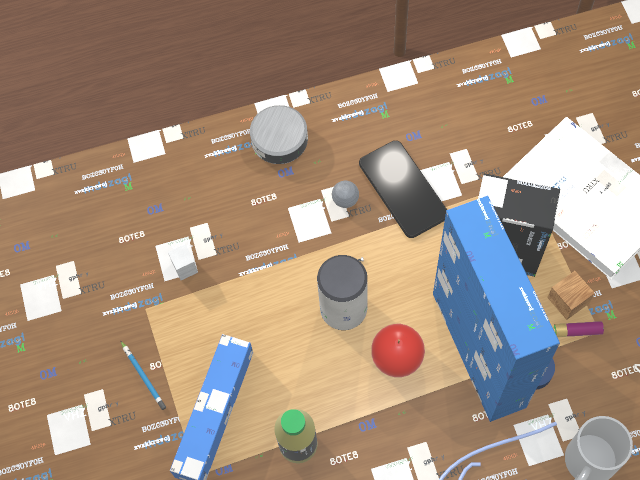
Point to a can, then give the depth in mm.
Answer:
(279,134), 1637 mm

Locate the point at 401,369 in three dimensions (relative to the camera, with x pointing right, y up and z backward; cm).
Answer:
(10.8, -17.1, -147.0)

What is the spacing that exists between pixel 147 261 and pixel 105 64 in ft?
3.704

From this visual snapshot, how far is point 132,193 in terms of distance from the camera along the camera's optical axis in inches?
64.80

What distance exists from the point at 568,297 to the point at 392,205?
0.284 meters

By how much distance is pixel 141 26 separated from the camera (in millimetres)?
2648

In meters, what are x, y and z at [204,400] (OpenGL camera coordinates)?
(-0.152, -0.212, -1.467)

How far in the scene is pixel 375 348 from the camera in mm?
1481

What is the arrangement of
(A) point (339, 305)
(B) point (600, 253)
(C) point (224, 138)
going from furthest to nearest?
(C) point (224, 138), (B) point (600, 253), (A) point (339, 305)

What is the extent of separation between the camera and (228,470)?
147.7cm

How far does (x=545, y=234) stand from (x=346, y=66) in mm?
1235

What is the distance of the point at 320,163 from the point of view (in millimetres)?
1655

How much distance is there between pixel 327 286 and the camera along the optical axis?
1.444m

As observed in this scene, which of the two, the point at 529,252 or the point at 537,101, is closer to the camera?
the point at 529,252

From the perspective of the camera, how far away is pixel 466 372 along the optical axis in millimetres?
1517

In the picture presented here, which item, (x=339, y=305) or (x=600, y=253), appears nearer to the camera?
(x=339, y=305)

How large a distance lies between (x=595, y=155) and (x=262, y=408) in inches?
23.75

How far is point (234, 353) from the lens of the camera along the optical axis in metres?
1.492
